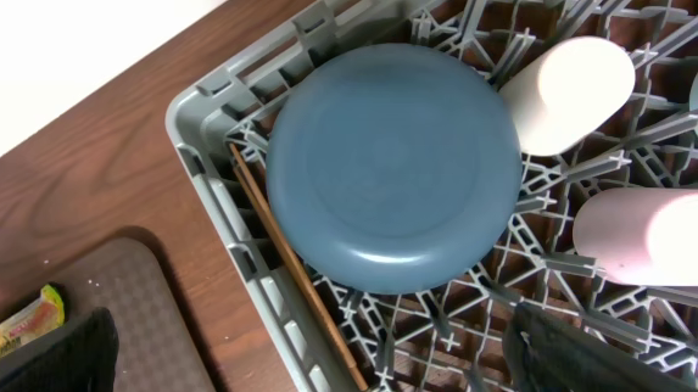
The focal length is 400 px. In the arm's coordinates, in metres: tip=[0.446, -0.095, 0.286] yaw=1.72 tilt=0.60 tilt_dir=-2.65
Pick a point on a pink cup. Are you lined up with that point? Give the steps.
Pink cup: at (637, 222)
Spot straight below the gripper: (366, 279)
Offset right in the image: about 0.173 m
Offset up in the image: about 0.039 m
Image right, in the arm's axes = (cos(yaw), sin(yaw)) = (cos(1.72), sin(1.72)) = (-0.149, 0.989)
Image up, in the arm's axes = (-sin(yaw), cos(yaw)) = (-0.989, -0.149)
Move = offset right * image right + offset up * image up = 0.173 * (-0.149, 0.989) + 0.039 * (-0.989, -0.149) = (-0.064, 0.165) m
New position = tip + move = (0.446, -0.095) + (-0.064, 0.165) = (0.382, 0.070) m
Distance to move = sqrt((-0.064)^2 + 0.165^2) = 0.177 m
Lined up (within 0.02 m)? 0.177 >= 0.02, so no
